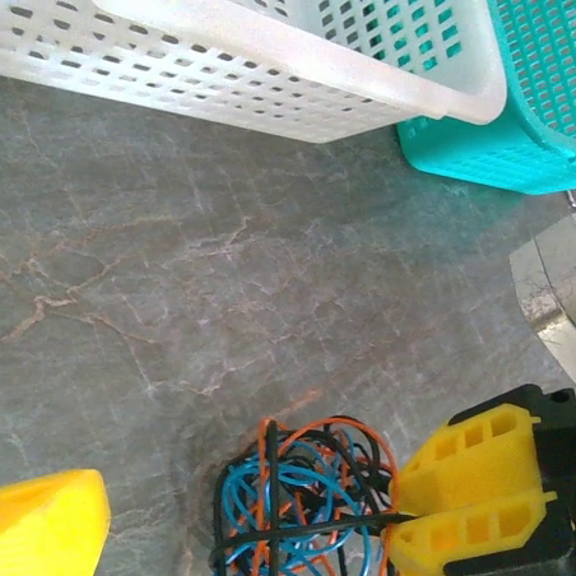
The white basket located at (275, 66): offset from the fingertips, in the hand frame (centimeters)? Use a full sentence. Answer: The fingertips will meet the white basket after a gripper-frame move of 2.0 cm to the left, 7.2 cm up and 10.8 cm forward.
